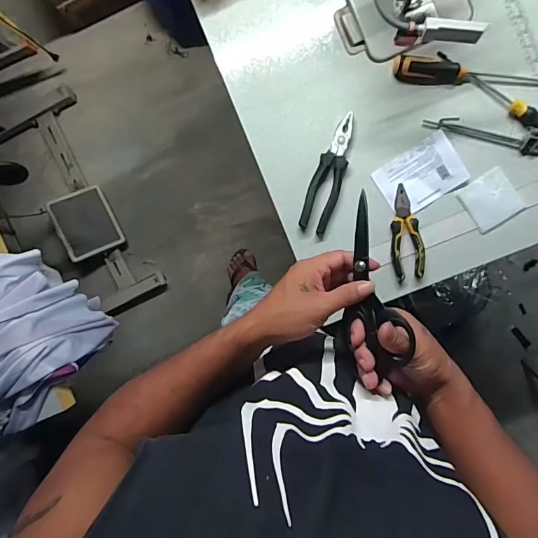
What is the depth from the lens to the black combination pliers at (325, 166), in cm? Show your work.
Edge pixels: (344, 116), (305, 230)
True span across the view ~ 20.5 cm
Span in pixels = sqrt((344 - 305)**2 + (230 - 116)**2) = 120 px
Focal length ~ 390 px
Depth = focal length * true span / span in pixels = 390 * 20.5 / 120 = 66.6 cm
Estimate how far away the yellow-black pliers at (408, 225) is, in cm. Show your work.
Edge pixels: (405, 188), (415, 275)
True span across the view ~ 14.8 cm
Span in pixels = sqrt((415 - 405)**2 + (275 - 188)**2) = 88 px
Depth = focal length * true span / span in pixels = 390 * 14.8 / 88 = 65.6 cm
